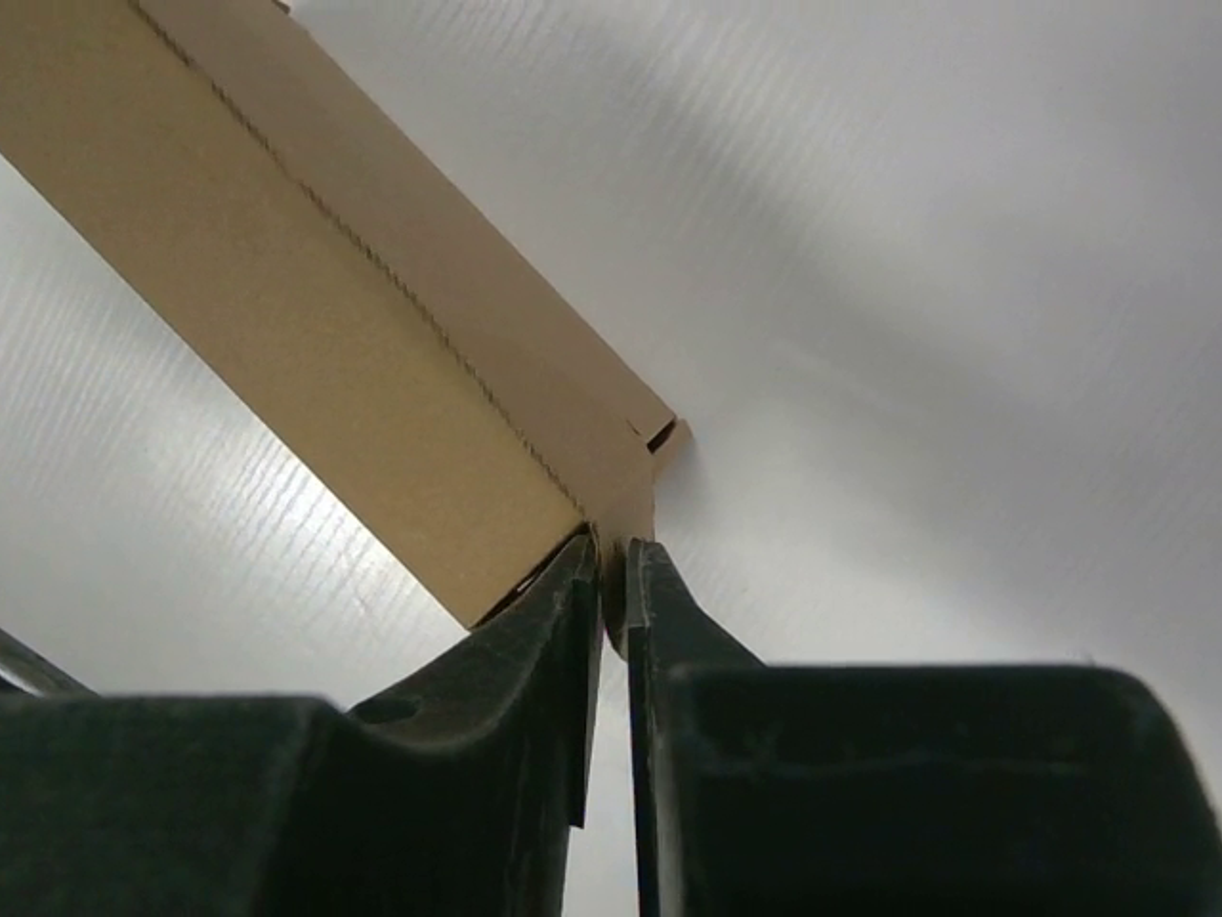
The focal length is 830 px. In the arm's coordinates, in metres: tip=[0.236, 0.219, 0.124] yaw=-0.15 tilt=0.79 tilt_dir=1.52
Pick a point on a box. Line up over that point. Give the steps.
Box: pixel (338, 323)
Going straight down, the gripper lands at: (666, 482)
Offset right in the picture ≈ -0.057 m
Offset up in the picture ≈ 0.043 m
Picture right, in the arm's axes = (cos(yaw), sin(yaw)) = (cos(-0.15), sin(-0.15)) = (0.989, -0.149)
Picture up, in the arm's axes = (-sin(yaw), cos(yaw)) = (0.149, 0.989)
Move = offset right × picture right + offset up × picture up = -0.057 × (0.989, -0.149) + 0.043 × (0.149, 0.989) = (-0.050, 0.051) m
Goal = tip + move = (0.236, 0.219) + (-0.050, 0.051) = (0.186, 0.270) m
Length of the move = √((-0.050)² + 0.051²) = 0.071 m
Lined up already (within 0.02 m)? 0.071 ≥ 0.02, so no
